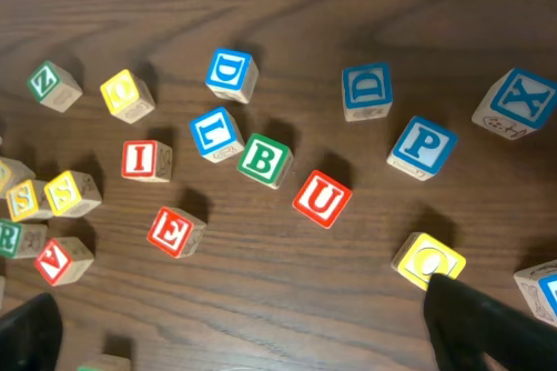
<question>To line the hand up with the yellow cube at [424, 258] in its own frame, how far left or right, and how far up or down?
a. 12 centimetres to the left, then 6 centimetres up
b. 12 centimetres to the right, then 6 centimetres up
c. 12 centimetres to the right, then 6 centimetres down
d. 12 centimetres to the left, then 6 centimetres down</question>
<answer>c.</answer>
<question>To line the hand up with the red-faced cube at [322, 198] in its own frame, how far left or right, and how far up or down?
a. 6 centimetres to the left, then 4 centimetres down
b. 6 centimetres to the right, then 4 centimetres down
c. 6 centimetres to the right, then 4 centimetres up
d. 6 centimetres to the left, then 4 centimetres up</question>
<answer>b.</answer>
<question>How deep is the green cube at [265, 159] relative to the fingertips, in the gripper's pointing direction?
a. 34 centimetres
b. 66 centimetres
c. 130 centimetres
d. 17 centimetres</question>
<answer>d.</answer>
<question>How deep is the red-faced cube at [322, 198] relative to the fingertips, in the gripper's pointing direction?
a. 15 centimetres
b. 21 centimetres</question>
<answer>a.</answer>
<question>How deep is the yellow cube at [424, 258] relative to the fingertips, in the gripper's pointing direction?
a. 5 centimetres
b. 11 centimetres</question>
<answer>b.</answer>
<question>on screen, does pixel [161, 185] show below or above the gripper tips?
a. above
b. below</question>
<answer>a.</answer>
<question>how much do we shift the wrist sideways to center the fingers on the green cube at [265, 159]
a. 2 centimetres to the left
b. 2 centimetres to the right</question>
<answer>b.</answer>
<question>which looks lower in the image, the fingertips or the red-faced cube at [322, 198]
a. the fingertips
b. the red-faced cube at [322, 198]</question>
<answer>a.</answer>
